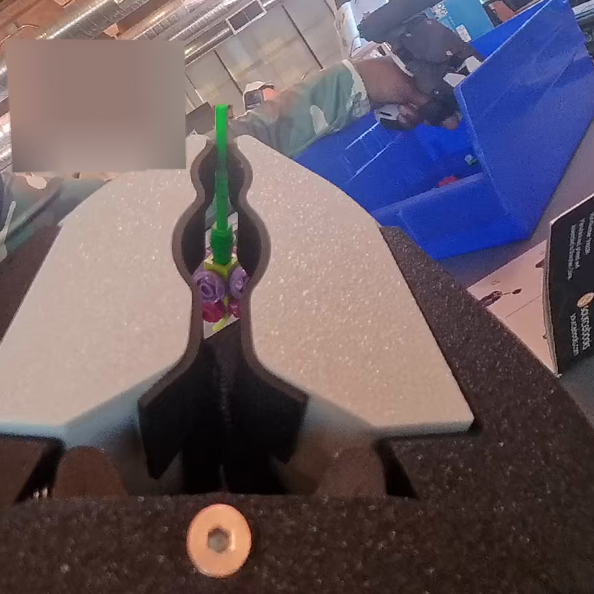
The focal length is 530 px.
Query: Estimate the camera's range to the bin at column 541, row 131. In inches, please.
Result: 14.6
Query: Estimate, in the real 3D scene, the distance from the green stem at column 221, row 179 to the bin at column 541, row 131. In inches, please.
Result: 12.6
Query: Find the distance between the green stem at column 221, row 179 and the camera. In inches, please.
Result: 4.8
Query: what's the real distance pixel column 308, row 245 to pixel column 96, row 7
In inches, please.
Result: 202.7
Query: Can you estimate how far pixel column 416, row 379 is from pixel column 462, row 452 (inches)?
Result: 0.4
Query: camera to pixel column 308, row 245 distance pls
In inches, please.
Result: 3.7
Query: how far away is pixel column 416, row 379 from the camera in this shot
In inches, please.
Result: 3.0
